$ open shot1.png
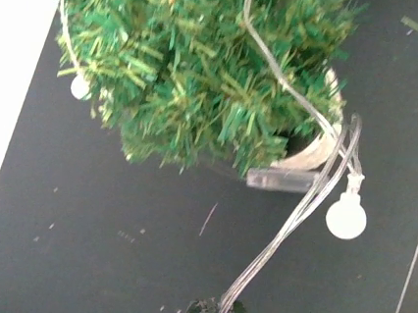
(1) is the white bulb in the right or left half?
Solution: right
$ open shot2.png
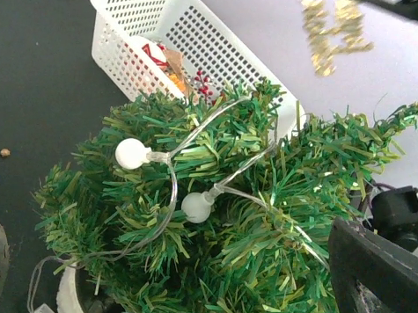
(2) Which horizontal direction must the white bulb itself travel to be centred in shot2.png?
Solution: right
